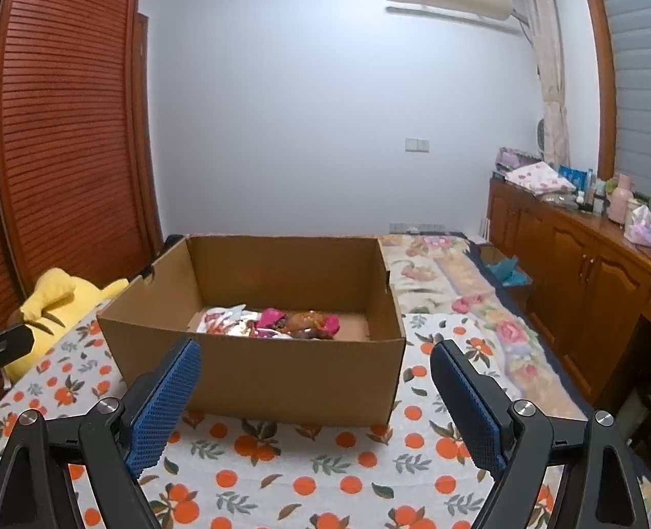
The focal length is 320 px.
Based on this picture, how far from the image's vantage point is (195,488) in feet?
0.725

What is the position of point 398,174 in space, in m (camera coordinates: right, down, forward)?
(0.511, -0.628, 2.101)

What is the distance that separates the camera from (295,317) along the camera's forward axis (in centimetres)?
42.8

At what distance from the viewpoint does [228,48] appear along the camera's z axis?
173.2 centimetres

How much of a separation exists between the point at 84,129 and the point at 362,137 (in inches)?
66.02

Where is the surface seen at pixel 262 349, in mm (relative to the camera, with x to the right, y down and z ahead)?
(-52, 71, 254)

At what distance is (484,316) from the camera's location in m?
0.933

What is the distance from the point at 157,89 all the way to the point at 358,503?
8.403 feet

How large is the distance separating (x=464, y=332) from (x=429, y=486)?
258 millimetres

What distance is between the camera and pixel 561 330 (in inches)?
49.25

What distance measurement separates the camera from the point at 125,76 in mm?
948

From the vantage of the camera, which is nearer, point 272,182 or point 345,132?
point 345,132

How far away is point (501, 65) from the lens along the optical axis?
1.685 metres

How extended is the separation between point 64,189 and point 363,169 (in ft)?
5.915

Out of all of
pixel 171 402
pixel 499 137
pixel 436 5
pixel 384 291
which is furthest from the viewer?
pixel 499 137

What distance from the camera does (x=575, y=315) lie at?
112.9 centimetres

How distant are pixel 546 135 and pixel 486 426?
2.194 metres

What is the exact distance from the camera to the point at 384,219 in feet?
7.361

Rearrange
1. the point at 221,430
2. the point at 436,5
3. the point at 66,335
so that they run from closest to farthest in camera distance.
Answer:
1. the point at 221,430
2. the point at 66,335
3. the point at 436,5

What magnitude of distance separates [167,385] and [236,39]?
2.330m

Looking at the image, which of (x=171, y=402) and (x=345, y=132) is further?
(x=345, y=132)

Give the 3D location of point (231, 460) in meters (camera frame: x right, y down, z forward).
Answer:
(-0.091, 0.194, 0.257)

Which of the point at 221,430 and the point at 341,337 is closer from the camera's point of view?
the point at 221,430
